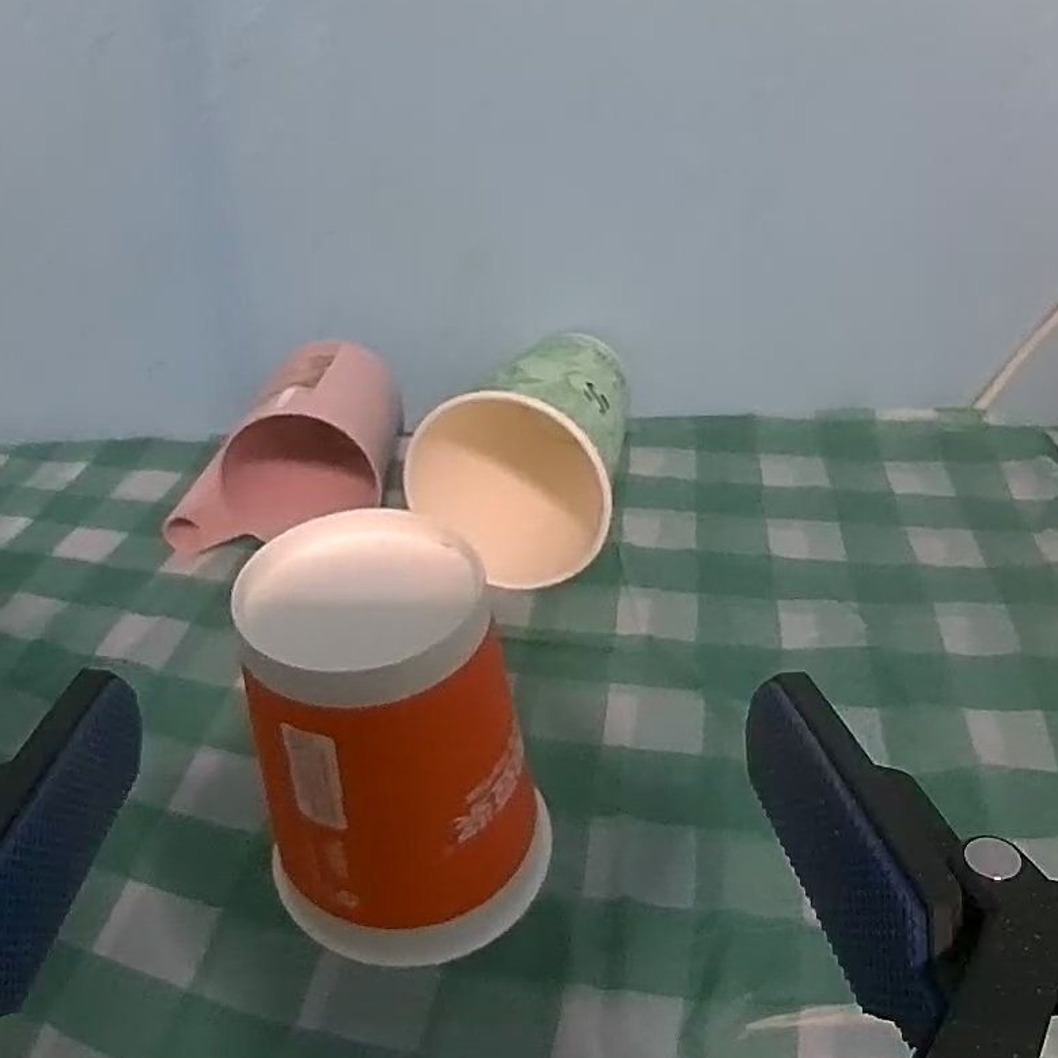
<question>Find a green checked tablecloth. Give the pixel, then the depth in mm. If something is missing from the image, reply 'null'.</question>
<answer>753,640, 304 millimetres</answer>
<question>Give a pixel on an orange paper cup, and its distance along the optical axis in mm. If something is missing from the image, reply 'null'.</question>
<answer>395,776, 175 millimetres</answer>
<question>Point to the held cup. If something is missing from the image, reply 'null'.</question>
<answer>null</answer>
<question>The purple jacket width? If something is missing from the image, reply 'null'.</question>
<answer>null</answer>
